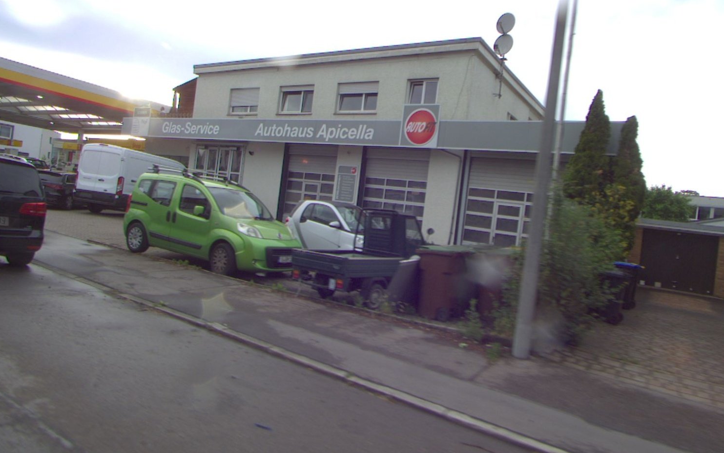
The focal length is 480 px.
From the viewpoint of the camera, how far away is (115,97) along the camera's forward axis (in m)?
28.3

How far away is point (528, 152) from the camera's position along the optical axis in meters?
14.7

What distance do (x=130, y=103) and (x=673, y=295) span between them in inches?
1145

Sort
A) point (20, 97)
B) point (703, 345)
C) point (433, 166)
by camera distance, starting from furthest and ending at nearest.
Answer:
point (20, 97) > point (433, 166) > point (703, 345)

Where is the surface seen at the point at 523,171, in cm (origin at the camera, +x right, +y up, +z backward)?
(529, 173, -1556)

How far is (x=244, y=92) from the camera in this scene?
23131 mm

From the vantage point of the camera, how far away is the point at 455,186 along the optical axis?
54.6 ft

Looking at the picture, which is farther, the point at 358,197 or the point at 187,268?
the point at 358,197

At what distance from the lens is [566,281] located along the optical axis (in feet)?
22.5

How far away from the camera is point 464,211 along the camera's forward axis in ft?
54.4

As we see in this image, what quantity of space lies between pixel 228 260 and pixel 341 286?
272 centimetres

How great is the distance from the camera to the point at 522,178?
51.1ft

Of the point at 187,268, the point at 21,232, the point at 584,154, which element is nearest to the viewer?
the point at 21,232

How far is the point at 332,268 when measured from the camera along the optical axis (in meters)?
7.13

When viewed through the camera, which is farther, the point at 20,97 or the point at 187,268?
the point at 20,97

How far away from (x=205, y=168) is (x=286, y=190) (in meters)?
5.29

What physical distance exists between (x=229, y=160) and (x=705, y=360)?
67.4 feet

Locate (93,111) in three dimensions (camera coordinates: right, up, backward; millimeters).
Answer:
(-17098, 7085, -31322)

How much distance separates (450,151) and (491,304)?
10.0 meters

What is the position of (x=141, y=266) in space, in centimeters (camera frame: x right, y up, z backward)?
(-399, -69, -891)

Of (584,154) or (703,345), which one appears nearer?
(703,345)

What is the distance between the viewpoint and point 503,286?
23.4 feet

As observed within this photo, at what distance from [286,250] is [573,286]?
5094 mm
